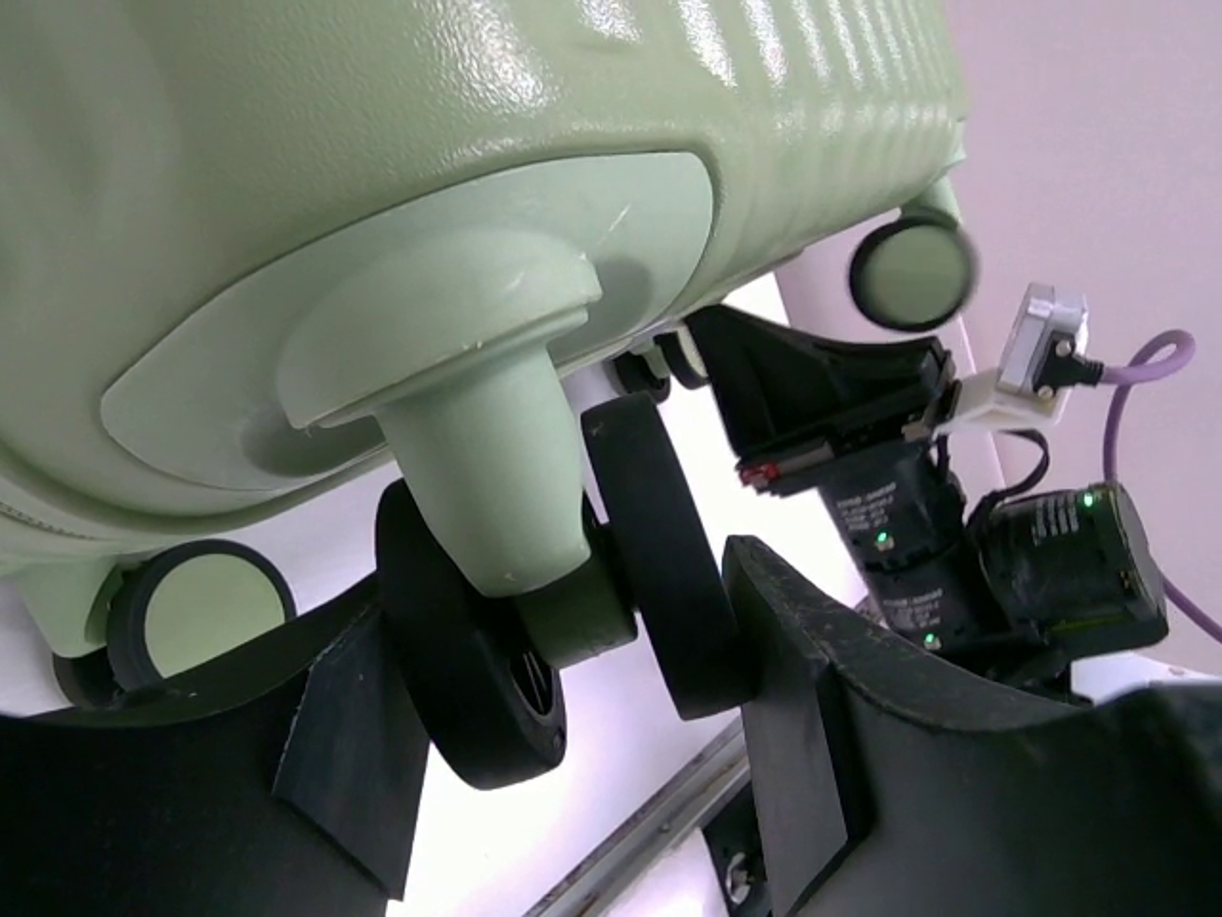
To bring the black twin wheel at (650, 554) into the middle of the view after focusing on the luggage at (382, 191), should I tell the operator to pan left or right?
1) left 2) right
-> 2
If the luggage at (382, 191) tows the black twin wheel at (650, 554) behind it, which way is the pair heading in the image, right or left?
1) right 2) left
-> 2
